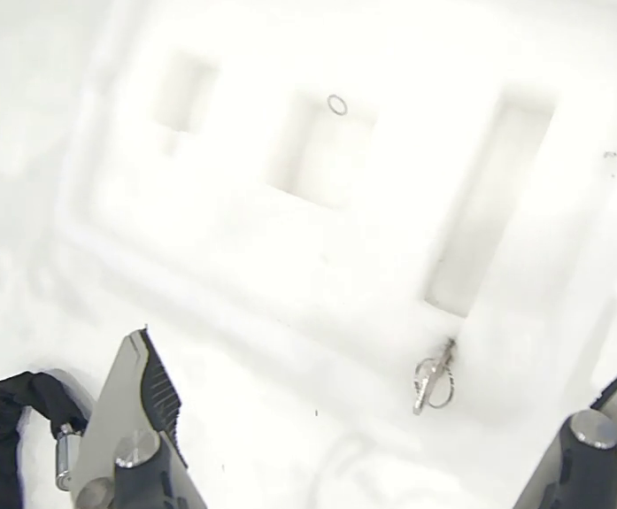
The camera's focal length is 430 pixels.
Next: the spot at x=608, y=403 or the spot at x=3, y=365, which is closer to the camera?

spot at x=608, y=403

I need to know: is the spot at x=120, y=335 nearer the camera than the spot at x=343, y=433 is? Yes or no?

No

What distance is the spot at x=565, y=472 from the camera at? (in m) Roughly is fine. Number only.

0.06

At what distance from the camera does the spot at x=20, y=209 appear? (in m) Roughly is fine. Number only.

0.38

